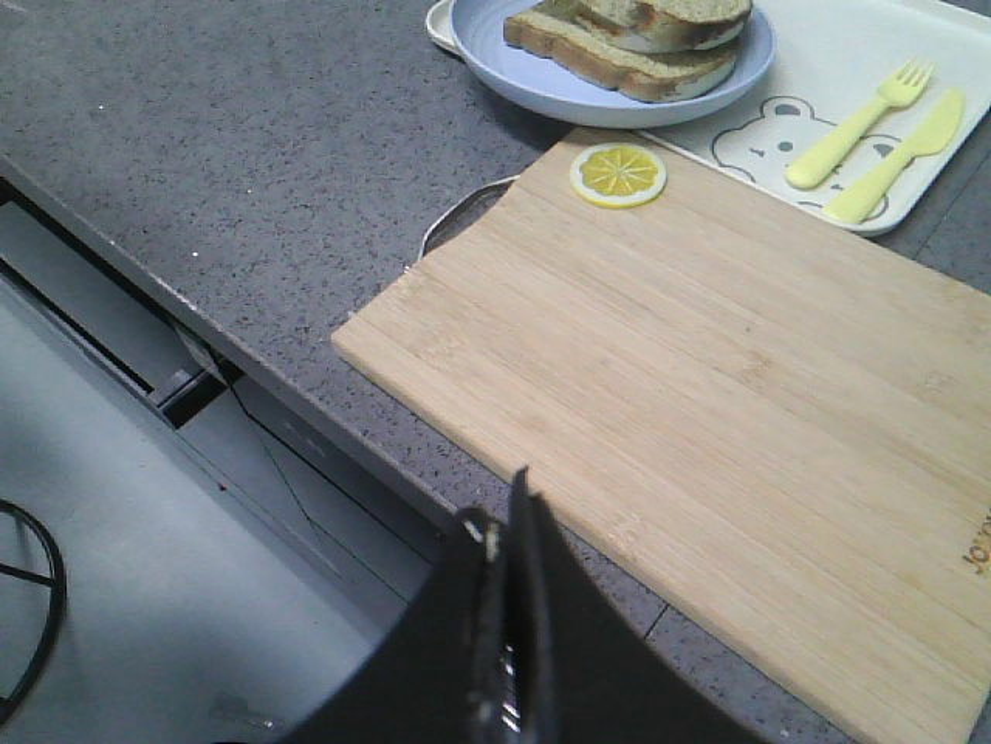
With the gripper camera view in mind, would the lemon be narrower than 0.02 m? no
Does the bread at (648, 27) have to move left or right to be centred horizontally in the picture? left
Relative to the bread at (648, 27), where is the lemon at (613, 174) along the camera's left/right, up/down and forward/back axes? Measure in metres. 0.023 to the left / 0.095 down / 0.015 back
